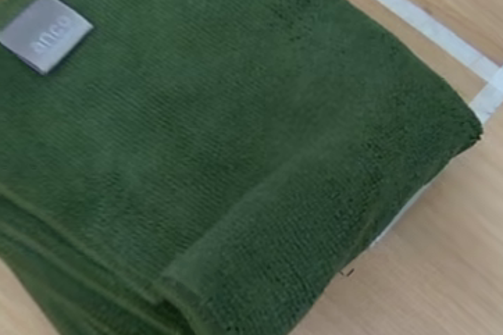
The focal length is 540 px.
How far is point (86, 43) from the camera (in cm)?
22.6
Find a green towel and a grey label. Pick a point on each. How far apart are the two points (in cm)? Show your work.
Green towel: pixel (174, 186), depth: about 21.5 cm
Grey label: pixel (40, 36), depth: about 22.0 cm
Offset across the image: about 8.4 cm
Depth offset = 22.0 - 21.5 = 0.5 cm
Total distance = sqrt(offset across the image^2 + depth offset^2) = sqrt(8.4^2 + 0.5^2) = 8.4 cm
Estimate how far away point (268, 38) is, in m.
0.235
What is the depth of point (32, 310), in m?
0.221
